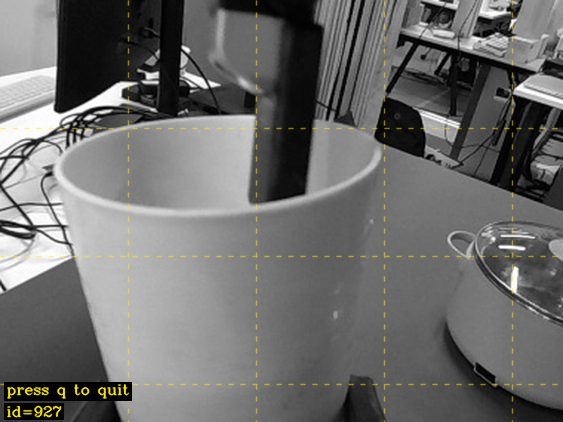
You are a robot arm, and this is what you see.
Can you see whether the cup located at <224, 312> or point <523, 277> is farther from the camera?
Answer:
point <523, 277>
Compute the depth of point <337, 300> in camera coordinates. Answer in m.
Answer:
approximately 0.108 m
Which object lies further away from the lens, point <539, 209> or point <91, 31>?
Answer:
point <539, 209>
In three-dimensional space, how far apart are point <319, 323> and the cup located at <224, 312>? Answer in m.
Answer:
approximately 0.020 m
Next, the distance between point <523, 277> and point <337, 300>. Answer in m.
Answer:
approximately 0.653 m
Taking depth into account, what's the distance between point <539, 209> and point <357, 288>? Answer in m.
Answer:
approximately 1.222 m
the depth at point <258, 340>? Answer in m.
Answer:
approximately 0.101 m
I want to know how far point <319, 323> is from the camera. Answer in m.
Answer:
approximately 0.106 m
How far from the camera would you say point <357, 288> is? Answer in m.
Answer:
approximately 0.116 m
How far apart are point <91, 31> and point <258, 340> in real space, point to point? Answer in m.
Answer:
approximately 0.911 m
